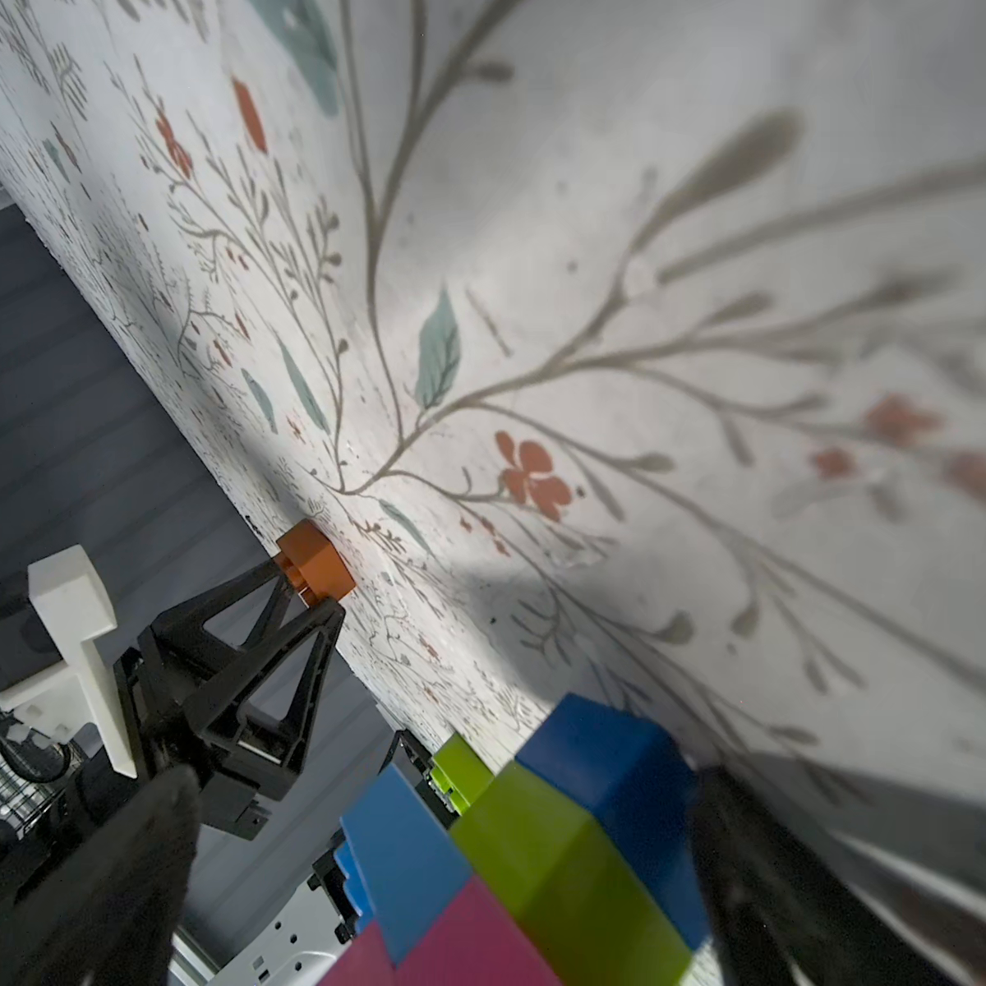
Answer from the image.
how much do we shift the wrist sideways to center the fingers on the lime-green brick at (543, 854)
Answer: right 1.5 cm
